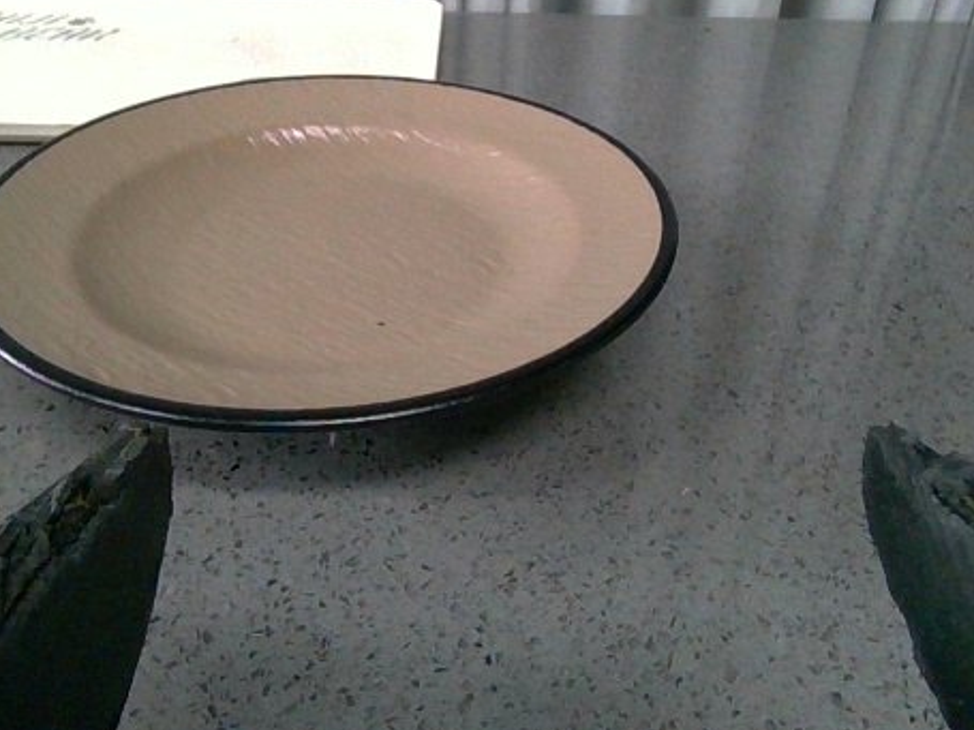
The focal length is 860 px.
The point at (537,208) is 3 cm above the table.
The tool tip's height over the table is 10 cm.
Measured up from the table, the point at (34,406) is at 0 cm.
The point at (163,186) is 4 cm above the table.
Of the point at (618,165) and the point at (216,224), the point at (618,165) is higher.
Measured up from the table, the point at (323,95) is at 5 cm.
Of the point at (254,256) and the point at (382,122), the point at (382,122) is higher.
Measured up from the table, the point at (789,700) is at 0 cm.
